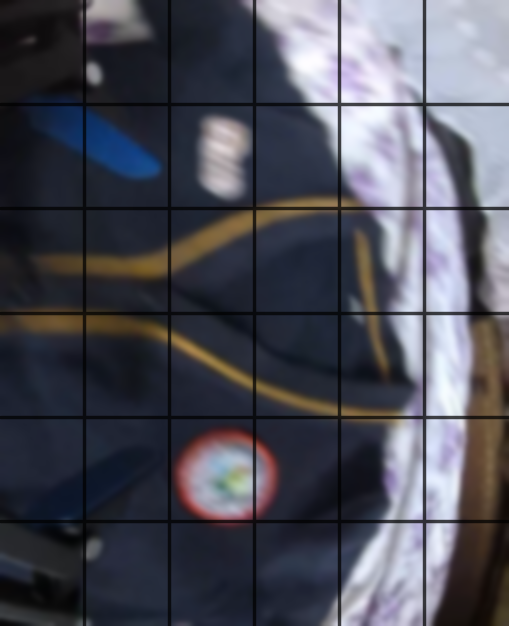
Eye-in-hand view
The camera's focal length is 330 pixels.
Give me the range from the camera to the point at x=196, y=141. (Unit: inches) 6.6
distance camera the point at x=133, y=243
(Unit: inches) 5.4
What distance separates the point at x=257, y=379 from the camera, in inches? 6.6
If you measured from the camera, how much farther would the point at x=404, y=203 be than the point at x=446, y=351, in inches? 1.5
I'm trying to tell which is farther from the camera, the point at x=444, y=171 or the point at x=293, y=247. point at x=444, y=171
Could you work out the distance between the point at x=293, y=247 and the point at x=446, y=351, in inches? 5.9
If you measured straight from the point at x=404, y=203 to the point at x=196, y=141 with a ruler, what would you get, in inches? 7.7
